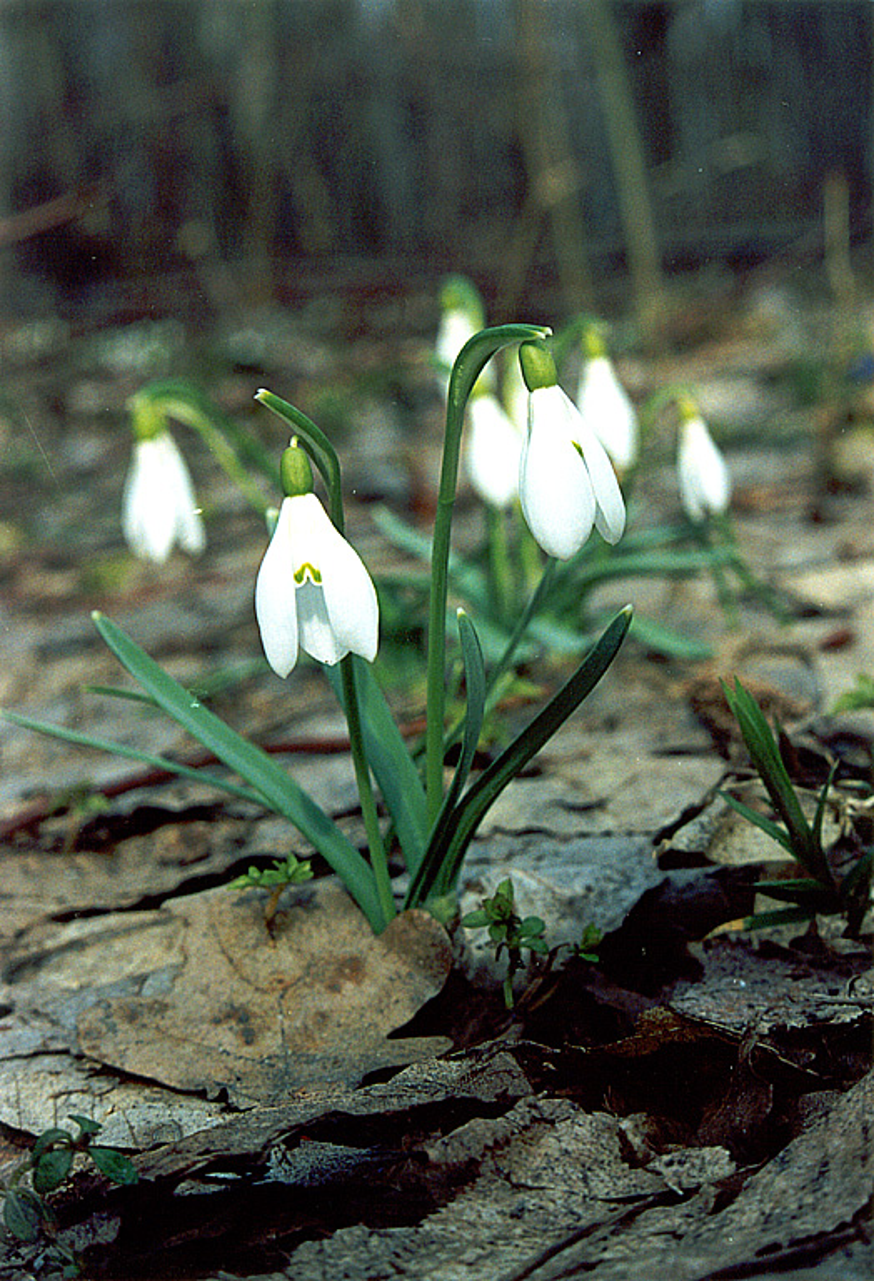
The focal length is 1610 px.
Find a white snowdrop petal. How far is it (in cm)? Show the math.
Position in the image: (277, 599)
Edge pixels: (277, 674), (286, 499)
Span in the image = √((286 − 277)² + (674 − 499)²) = 175 px
Actual span ≈ 2.1 cm
Distance from the camera = focal length × actual span / span in the image = 1610 × 2.1 / 175 = 19.3 cm
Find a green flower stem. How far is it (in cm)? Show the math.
Position in the image: (351, 693)
Edge pixels: (301, 412), (386, 923)
Span in the image = √((386 − 301)² + (923 − 412)²) = 518 px
Actual span ≈ 6.5 cm
Distance from the camera = focal length × actual span / span in the image = 1610 × 6.5 / 518 = 20.2 cm
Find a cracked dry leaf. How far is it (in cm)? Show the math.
Position in the image: (274, 998)
Edge pixels: (80, 1034), (447, 964)
Span in the image = √((447 − 80)² + (1034 − 964)²) = 374 px
Actual span ≈ 4.8 cm
Distance from the camera = focal length × actual span / span in the image = 1610 × 4.8 / 374 = 20.7 cm
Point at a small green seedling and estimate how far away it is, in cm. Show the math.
Position in the image: (796, 834)
Edge pixels: (736, 681), (849, 934)
Span in the image = √((849 − 736)² + (934 − 681)²) = 277 px
Actual span ≈ 3.5 cm
Distance from the camera = focal length × actual span / span in the image = 1610 × 3.5 / 277 = 20.3 cm
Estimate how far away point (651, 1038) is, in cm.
18.3
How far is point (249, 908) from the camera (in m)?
0.223
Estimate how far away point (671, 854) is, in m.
0.223
